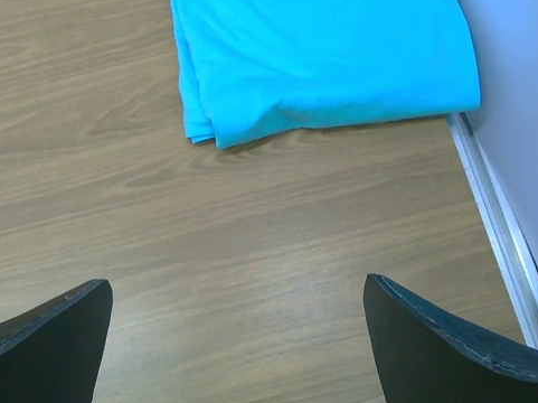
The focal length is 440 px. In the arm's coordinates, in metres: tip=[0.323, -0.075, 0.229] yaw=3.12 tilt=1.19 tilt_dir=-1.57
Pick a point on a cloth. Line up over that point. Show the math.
Cloth: pixel (310, 43)
Spot straight below the gripper: (265, 335)
Gap right in the picture ≈ 0.048 m
Gap up in the picture ≈ 0.246 m
Picture right, in the arm's axes = (cos(yaw), sin(yaw)) = (cos(3.12), sin(3.12)) = (-1.000, 0.022)
Picture up, in the arm's axes = (-sin(yaw), cos(yaw)) = (-0.022, -1.000)
Move = gap right * picture right + gap up * picture up = 0.048 * (-1.000, 0.022) + 0.246 * (-0.022, -1.000) = (-0.053, -0.245) m
Target = tip + move = (0.323, -0.075) + (-0.053, -0.245) = (0.270, -0.320) m
Distance to move = sqrt((-0.053)^2 + (-0.245)^2) = 0.251 m
Already lined up (within 0.02 m)? 0.251 >= 0.02, so no
